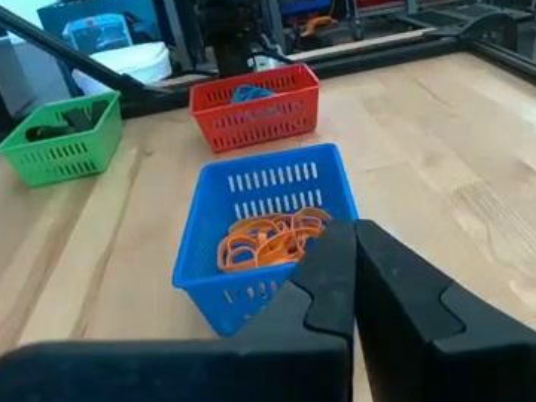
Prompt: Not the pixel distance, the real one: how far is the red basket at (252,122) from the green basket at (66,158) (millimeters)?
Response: In the real scene, the red basket at (252,122) and the green basket at (66,158) are separated by 216 mm, point to point.

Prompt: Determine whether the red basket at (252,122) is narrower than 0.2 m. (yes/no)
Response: yes

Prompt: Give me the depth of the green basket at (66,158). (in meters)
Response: The camera is separated from the green basket at (66,158) by 0.547 m.

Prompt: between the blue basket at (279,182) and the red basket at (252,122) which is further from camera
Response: Measured from the camera, the farther of the blue basket at (279,182) and the red basket at (252,122) is the red basket.

